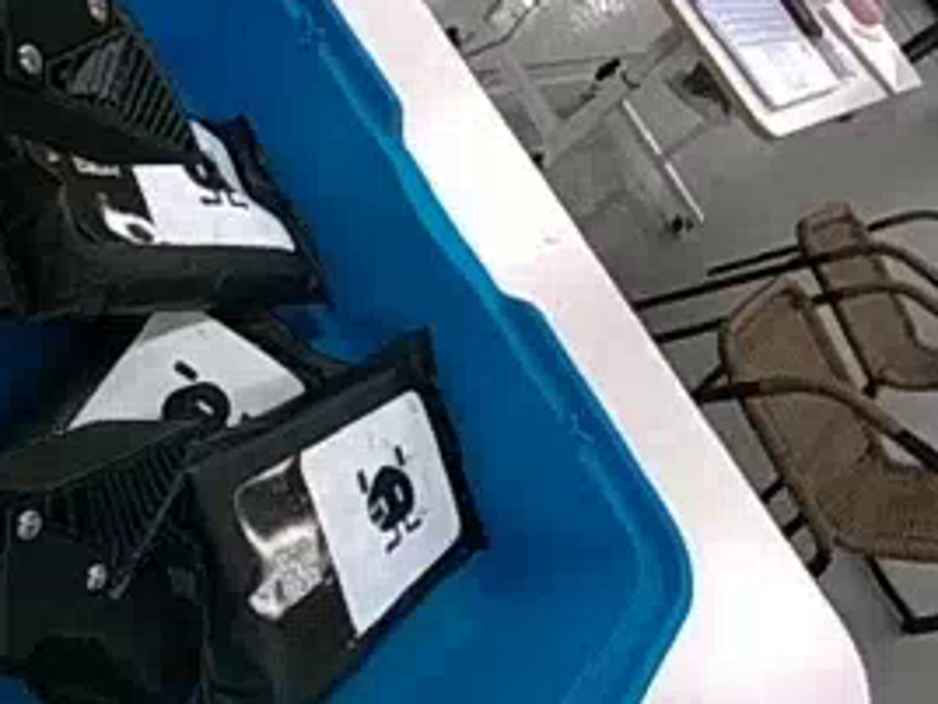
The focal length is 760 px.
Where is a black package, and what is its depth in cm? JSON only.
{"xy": [330, 516], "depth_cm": 22.5}
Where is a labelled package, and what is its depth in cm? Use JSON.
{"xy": [113, 239], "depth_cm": 20.1}
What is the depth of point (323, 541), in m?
0.22
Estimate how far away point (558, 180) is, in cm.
195.1
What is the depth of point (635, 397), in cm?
42.7
